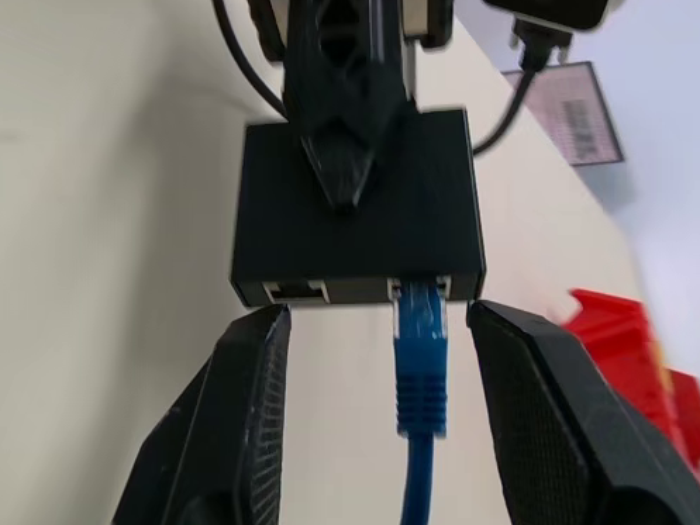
Based on this photo, what's the distance between pixel (278,169) and pixel (580,399), in metres? Reply in plain English.
Answer: The direct distance between pixel (278,169) and pixel (580,399) works out to 0.084 meters.
Depth estimate for pixel (519,315), please. In metres, please. Reply in plain English.
Answer: Measured from the camera, pixel (519,315) is 0.089 meters away.
Let me know the depth of pixel (269,490). In metres, please. Reply in plain English.
Answer: The estimated depth of pixel (269,490) from the camera is 0.071 meters.
Compute the depth of pixel (406,427) in camera coordinates. In metres, please. Reply in plain English.
Answer: Looking through the camera, pixel (406,427) is about 0.100 meters away.
I'd like to know which is nearer the camera: pixel (388,145) or pixel (580,399). Reply in plain English.
Answer: For pixel (388,145) versus pixel (580,399), closer to the camera is pixel (580,399).
Give me the range from the camera to pixel (250,173). In metres, please. Reply in plain English.
Answer: The distance between the lens and pixel (250,173) is 0.128 meters.
